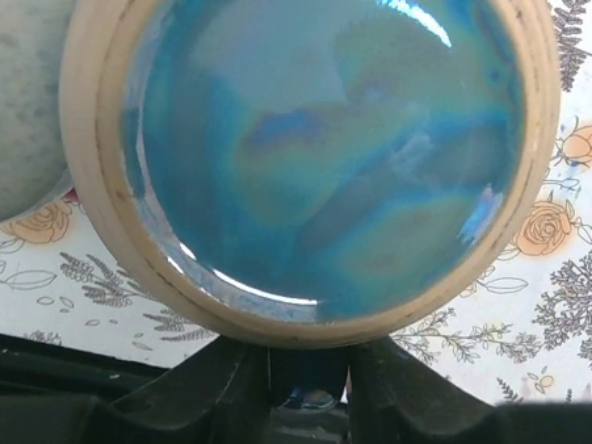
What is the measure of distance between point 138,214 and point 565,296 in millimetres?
223

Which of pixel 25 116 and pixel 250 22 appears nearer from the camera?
pixel 250 22

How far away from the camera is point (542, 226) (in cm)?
22.5

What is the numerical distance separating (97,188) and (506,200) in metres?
0.069

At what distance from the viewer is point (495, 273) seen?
23.3 centimetres

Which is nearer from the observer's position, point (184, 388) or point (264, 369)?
point (184, 388)

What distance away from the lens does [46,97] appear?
0.112 meters

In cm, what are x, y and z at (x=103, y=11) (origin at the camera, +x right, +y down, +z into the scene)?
(-2.7, -3.0, 7.5)

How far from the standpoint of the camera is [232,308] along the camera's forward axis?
0.092 metres

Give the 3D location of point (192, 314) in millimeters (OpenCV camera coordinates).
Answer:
(-19, 17, 93)

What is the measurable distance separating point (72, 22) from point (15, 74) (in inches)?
1.45

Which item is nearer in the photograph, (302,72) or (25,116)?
(302,72)

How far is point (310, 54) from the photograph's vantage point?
0.259ft

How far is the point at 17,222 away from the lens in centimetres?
20.8

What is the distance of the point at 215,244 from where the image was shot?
8.8cm

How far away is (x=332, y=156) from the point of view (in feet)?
0.277
